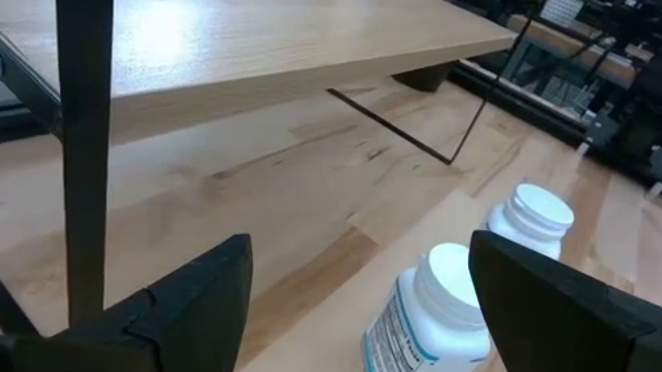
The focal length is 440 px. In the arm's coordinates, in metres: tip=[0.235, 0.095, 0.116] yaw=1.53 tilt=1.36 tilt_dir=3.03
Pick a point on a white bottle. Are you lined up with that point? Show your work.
White bottle: at (532, 218)
Going straight down, the gripper lands: below the image
Gap right in the image ≈ 0.144 m
Gap up in the image ≈ 0.130 m
Image right, in the arm's axes = (cos(yaw), sin(yaw)) = (cos(1.53), sin(1.53)) = (0.041, 0.999)
Image up, in the arm's axes = (-sin(yaw), cos(yaw)) = (-0.999, 0.041)
Move = gap right · image right + gap up · image up = 0.144 · (0.041, 0.999) + 0.130 · (-0.999, 0.041) = (-0.124, 0.149) m
Goal = tip + move = (0.235, 0.095) + (-0.124, 0.149) = (0.111, 0.244) m
Distance to move = √((-0.124)² + 0.149²) = 0.194 m
Lined up (within 0.02 m)? 0.194 ≥ 0.02, so no
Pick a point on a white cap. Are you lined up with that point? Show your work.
White cap: at (443, 274)
Going straight down, the gripper lands: below the image
Gap right in the image ≈ 0.062 m
Gap up in the image ≈ 0.055 m
Image right, in the arm's axes = (cos(yaw), sin(yaw)) = (cos(1.53), sin(1.53)) = (0.041, 0.999)
Image up, in the arm's axes = (-sin(yaw), cos(yaw)) = (-0.999, 0.041)
Move = gap right · image right + gap up · image up = 0.062 · (0.041, 0.999) + 0.055 · (-0.999, 0.041) = (-0.052, 0.064) m
Goal = tip + move = (0.235, 0.095) + (-0.052, 0.064) = (0.183, 0.159) m
Distance to move = √((-0.052)² + 0.064²) = 0.082 m
Lined up (within 0.02 m)? 0.082 ≥ 0.02, so no
